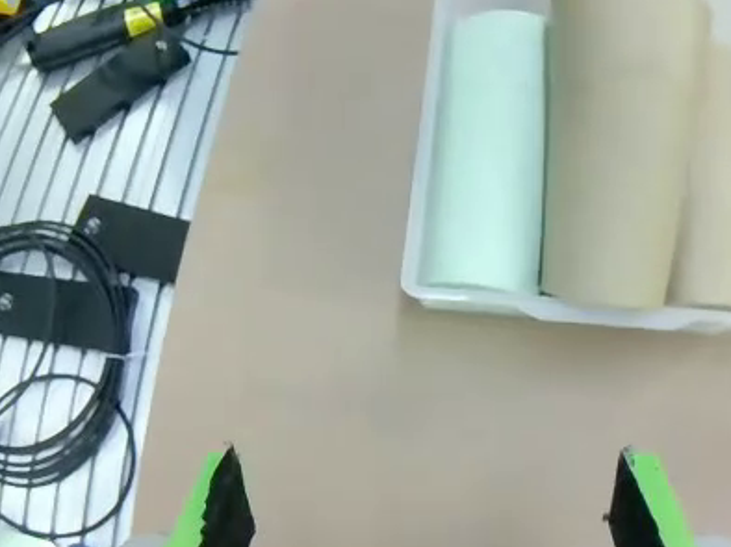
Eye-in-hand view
Q: Between the brown cup at (x=622, y=138) and the mint green cup at (x=481, y=147), which is at greater depth? Reply in plain English.
A: Probably the mint green cup.
Q: How much more depth does point (x=95, y=54) have than point (x=462, y=314), in centimetres? Roughly is fine. Reply in plain English.
A: The gap is 27 cm.
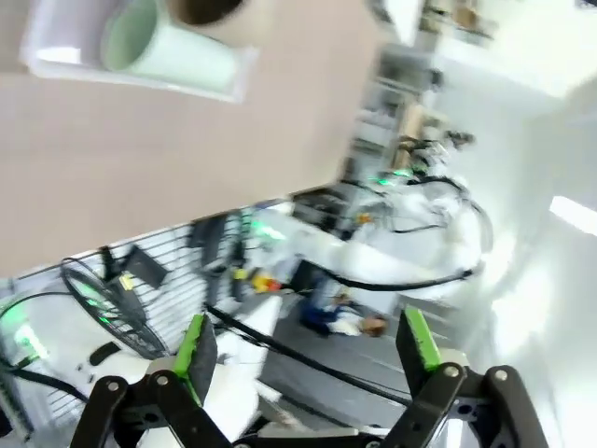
Q: Between point (x=27, y=383) and the mint cup at (x=169, y=48), which is at greater depth? Reply in plain English.
A: Probably point (x=27, y=383).
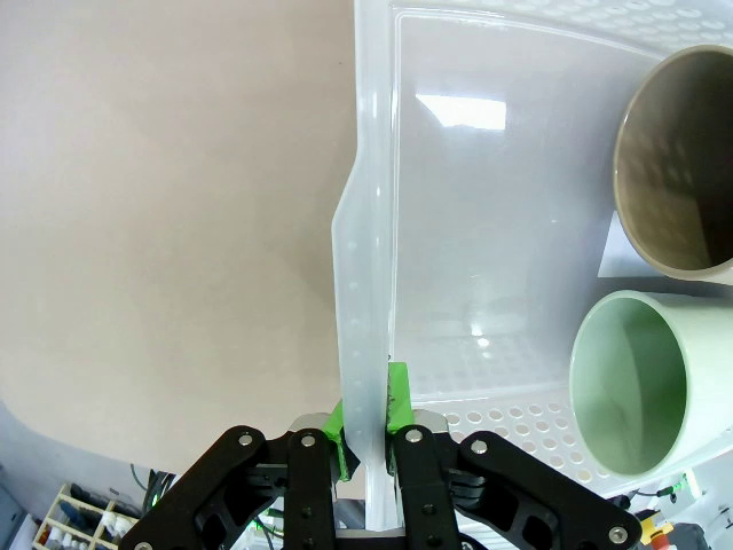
Q: Between point (x=100, y=517) and the basket at (x=369, y=229), which is at greater depth? Reply in plain English.
A: Probably point (x=100, y=517).
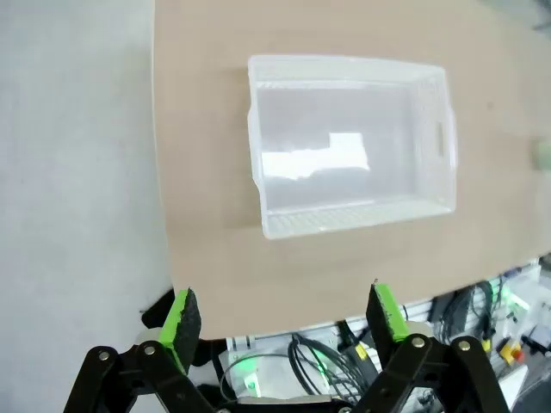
Q: Between point (x=467, y=37) and the basket at (x=357, y=219), which is at greater depth? Reply in plain English.
A: Probably point (x=467, y=37).
